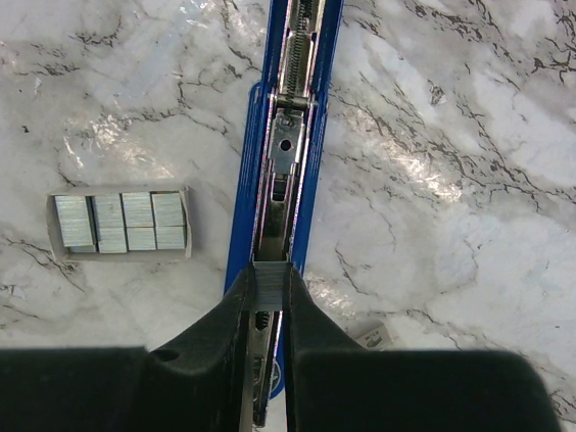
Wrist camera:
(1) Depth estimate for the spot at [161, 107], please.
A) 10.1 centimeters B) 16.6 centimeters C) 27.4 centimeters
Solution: B)
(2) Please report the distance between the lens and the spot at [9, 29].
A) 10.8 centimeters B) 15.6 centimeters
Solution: B)
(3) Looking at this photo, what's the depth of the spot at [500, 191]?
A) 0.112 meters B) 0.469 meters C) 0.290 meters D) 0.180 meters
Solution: D)
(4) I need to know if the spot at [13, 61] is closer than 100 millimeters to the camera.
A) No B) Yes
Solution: A)
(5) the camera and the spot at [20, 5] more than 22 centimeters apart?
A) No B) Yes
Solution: A)
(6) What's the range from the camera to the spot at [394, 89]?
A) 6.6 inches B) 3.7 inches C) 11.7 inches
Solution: A)
